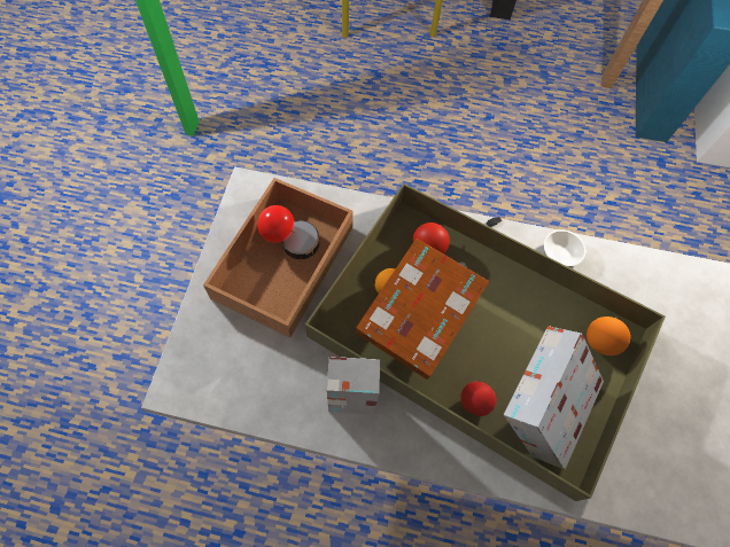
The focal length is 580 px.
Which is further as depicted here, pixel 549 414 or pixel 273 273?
pixel 273 273

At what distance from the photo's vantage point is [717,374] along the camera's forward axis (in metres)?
1.221

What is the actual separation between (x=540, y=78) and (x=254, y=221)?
163.9cm

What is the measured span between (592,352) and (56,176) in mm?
1941

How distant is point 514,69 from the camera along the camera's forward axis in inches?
95.48

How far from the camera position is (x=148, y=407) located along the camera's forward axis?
1.142 metres

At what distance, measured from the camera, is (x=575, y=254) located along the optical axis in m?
1.320

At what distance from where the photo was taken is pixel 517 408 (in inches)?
40.38

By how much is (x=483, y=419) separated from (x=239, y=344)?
1.701ft

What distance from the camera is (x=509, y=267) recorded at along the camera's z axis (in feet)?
4.280

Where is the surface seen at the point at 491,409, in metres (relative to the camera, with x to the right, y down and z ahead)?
(0.240, 0.260, 1.122)

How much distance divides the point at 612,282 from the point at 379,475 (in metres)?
0.867

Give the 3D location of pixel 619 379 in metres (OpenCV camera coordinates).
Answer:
(0.514, 0.213, 1.205)

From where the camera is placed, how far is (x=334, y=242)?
1.234 meters

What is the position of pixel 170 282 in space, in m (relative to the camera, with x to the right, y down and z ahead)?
(-0.669, 0.032, 1.952)

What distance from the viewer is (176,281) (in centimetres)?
195.5

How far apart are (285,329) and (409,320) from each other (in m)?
0.257

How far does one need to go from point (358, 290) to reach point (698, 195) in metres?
1.572

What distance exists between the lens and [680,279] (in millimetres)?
1312
